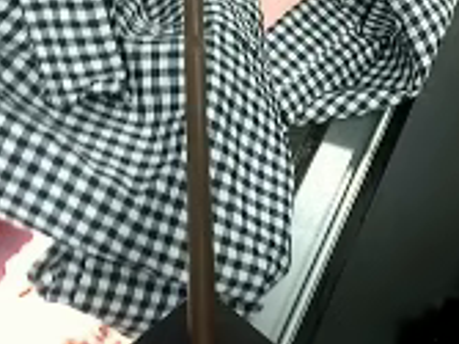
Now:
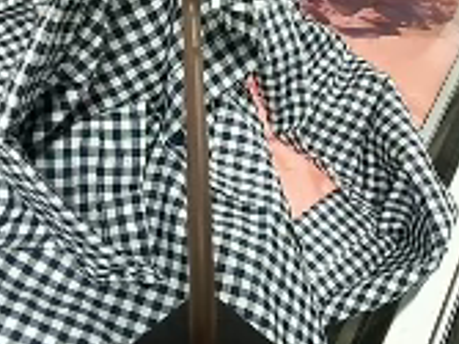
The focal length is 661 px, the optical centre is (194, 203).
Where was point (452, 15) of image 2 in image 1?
out of view
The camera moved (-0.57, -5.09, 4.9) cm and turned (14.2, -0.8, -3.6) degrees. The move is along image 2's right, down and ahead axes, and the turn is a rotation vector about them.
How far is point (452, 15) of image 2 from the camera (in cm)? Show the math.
Same point in image 1: out of view, so can't triangulate
Estimated depth ≈ 68.8 cm
